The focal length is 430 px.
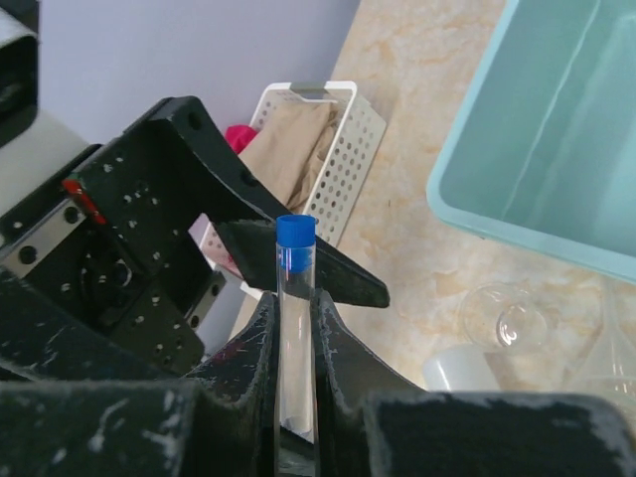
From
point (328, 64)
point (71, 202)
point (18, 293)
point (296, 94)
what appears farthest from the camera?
point (328, 64)

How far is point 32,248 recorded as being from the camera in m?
0.14

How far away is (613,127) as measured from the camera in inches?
15.34

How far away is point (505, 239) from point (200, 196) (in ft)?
0.65

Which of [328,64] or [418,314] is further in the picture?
[328,64]

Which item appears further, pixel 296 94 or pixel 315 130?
pixel 296 94

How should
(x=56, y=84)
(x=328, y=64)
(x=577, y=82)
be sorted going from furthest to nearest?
(x=328, y=64)
(x=56, y=84)
(x=577, y=82)

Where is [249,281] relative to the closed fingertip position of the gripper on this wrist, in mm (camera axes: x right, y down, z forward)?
(-29, 0, 68)

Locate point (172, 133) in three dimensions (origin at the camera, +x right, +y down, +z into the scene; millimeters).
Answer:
(-58, -41, 169)

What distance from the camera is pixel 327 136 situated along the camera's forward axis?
547 mm

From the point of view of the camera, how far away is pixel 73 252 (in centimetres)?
15.6

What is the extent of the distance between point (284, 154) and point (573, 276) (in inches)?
13.93

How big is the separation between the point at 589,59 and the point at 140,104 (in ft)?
1.72

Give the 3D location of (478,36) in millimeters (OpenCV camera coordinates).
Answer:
(197, -248, 527)

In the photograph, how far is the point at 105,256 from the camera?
16.7 centimetres

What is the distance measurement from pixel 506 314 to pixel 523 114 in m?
0.18

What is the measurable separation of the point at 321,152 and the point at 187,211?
366 mm

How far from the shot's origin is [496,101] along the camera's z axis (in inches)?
13.37

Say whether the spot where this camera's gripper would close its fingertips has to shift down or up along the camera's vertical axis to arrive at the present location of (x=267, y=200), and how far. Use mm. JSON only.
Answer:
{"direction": "up", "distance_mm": 38}

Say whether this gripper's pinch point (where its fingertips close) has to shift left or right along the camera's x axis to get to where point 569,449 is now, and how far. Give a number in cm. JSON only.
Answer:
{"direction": "right", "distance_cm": 2.5}

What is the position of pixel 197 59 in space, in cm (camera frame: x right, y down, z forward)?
(-17.2, -25.5, 60.8)

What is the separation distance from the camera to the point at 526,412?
1.33 inches

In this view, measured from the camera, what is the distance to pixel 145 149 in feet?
0.56

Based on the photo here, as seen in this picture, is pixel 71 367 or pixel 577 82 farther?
pixel 577 82

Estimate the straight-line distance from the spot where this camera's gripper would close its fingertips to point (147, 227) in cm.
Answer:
7.1

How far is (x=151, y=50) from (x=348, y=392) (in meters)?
0.61

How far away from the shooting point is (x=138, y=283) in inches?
6.82
